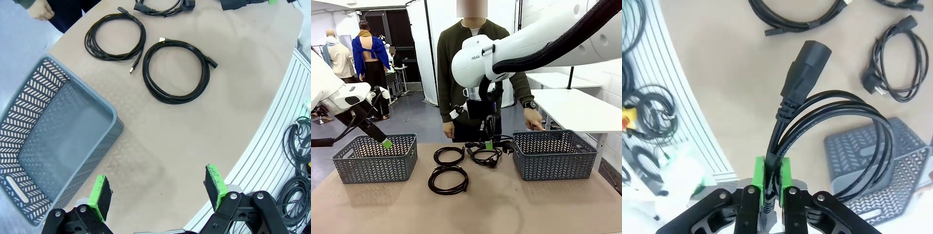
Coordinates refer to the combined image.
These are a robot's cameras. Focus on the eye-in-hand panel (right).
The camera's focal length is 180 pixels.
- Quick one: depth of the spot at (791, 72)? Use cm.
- Approximately 11.3 cm.
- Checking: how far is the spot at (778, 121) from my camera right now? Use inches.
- Roughly 4.8 in.
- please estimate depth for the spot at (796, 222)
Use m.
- 0.076 m from the camera.
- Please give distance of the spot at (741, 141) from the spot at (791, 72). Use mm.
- Straight line: 314 mm.
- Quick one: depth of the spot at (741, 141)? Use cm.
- It's roughly 40.1 cm from the lens.
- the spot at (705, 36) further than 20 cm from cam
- Yes.
